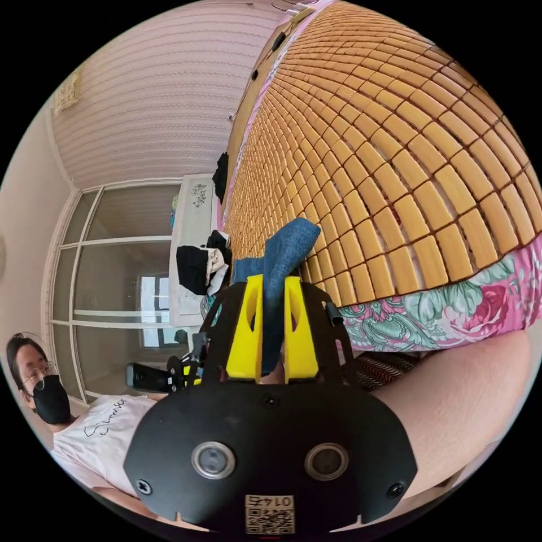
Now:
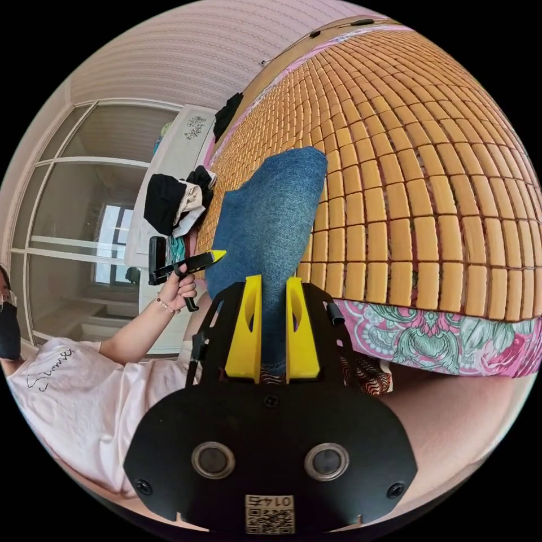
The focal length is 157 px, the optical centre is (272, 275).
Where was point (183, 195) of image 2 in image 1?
[207, 259]
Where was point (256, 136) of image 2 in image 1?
[246, 197]
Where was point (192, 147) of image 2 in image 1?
[203, 214]
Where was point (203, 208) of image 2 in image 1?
[227, 266]
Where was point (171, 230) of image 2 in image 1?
[205, 290]
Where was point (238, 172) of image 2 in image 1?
[243, 231]
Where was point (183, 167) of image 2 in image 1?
[201, 234]
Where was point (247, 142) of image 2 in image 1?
[242, 203]
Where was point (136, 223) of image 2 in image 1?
[174, 289]
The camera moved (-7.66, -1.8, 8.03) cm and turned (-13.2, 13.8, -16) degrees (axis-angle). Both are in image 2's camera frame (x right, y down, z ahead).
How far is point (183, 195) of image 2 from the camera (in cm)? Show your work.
Same point in image 1: (207, 259)
Lens distortion: too large to triangulate
Estimated depth ~ 63.2 cm
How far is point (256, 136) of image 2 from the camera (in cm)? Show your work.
Same point in image 1: (246, 197)
Lens distortion: too large to triangulate
Estimated depth ~ 43.5 cm
